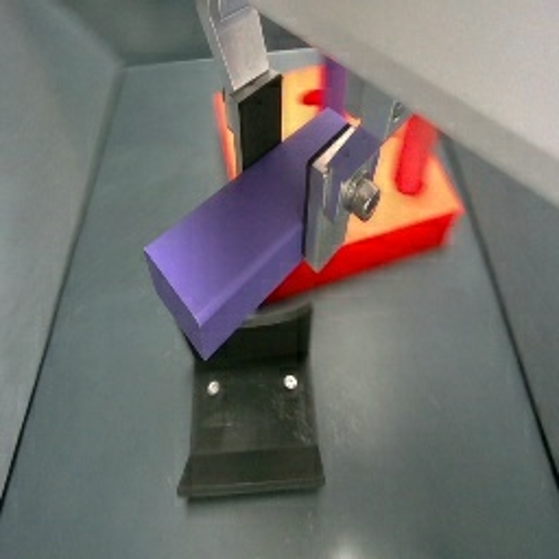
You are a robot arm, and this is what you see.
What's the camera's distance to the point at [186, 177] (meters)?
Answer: About 0.468 m.
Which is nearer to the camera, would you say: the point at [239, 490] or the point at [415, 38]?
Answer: The point at [415, 38].
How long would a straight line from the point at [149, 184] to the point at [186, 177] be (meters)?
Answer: About 0.051 m.
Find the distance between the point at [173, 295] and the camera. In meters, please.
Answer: About 0.123 m.
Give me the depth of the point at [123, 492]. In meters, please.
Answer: About 0.310 m.
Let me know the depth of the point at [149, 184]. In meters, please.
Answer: About 0.466 m.
